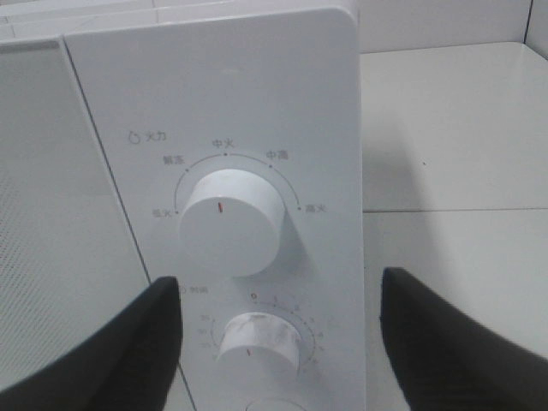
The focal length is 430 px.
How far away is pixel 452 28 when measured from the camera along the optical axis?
0.866 m

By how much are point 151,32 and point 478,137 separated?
1.788 feet

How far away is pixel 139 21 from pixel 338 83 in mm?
63

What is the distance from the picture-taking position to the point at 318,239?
0.531 ft

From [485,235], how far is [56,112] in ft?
1.268

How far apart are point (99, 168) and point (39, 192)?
0.096 feet

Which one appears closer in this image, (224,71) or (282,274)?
(224,71)

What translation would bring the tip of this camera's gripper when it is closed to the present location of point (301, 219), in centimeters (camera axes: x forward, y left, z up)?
(3.7, -1.0, 2.0)

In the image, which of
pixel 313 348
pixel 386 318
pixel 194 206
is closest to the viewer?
pixel 386 318

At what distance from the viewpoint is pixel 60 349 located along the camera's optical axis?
0.218m

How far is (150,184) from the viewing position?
0.156 meters

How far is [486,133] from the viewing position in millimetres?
583

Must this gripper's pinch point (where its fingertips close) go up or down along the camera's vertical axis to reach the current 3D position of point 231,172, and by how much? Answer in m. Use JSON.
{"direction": "up", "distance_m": 0.037}

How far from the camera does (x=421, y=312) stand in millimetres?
91

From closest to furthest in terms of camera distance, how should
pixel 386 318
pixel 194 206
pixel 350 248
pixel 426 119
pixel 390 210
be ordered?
pixel 386 318 → pixel 194 206 → pixel 350 248 → pixel 390 210 → pixel 426 119

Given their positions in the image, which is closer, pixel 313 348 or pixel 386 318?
pixel 386 318

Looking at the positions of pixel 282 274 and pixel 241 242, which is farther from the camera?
pixel 282 274

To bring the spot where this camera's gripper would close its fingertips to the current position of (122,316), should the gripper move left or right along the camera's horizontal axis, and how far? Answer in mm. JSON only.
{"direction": "left", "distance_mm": 33}

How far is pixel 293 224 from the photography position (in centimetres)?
15.9

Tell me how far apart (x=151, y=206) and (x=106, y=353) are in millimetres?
87

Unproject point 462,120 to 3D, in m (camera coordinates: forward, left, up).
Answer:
(0.622, -0.271, 0.101)

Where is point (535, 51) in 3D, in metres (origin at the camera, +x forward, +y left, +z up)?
(0.853, -0.514, 0.273)

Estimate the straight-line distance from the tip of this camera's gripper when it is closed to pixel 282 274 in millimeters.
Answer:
53

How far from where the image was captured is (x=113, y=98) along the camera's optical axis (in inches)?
5.51

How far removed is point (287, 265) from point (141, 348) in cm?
8.6

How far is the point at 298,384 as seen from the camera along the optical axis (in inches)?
8.30

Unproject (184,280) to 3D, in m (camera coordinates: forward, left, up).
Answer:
(0.181, 0.038, -0.038)
